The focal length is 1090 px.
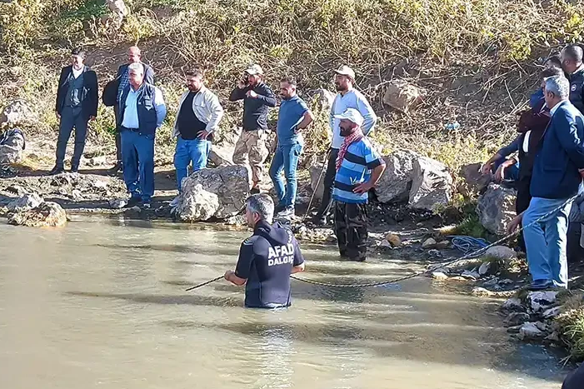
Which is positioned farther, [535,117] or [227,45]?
[227,45]

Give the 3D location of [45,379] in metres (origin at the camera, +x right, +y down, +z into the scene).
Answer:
(-1.65, 1.23, 7.18)

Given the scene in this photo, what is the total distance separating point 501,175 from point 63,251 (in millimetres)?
4669

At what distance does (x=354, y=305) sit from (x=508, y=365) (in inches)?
78.5

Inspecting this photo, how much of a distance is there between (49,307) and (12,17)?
562 inches

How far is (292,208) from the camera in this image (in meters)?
13.6

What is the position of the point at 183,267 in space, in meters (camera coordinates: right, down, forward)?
(-1.10, 0.74, 11.01)

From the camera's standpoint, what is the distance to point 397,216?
44.0 feet

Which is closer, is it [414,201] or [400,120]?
[414,201]

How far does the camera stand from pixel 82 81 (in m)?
15.4

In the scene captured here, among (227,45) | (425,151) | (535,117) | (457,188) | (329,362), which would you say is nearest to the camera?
(329,362)

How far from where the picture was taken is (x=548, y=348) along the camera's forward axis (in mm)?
8271

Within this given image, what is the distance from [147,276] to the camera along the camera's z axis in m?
10.6

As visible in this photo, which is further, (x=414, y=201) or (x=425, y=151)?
(x=425, y=151)

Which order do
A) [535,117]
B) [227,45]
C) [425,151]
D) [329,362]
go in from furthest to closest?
1. [227,45]
2. [425,151]
3. [535,117]
4. [329,362]

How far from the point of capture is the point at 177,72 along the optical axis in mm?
20079

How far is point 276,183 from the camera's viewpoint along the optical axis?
44.0 ft

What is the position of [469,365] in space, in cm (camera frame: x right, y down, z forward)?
(126, 122, 781)

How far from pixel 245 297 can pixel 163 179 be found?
20.9ft

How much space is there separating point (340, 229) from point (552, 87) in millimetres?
3386

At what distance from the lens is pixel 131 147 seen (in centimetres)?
1422

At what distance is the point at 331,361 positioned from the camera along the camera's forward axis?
7791mm

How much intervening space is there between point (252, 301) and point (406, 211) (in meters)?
4.67
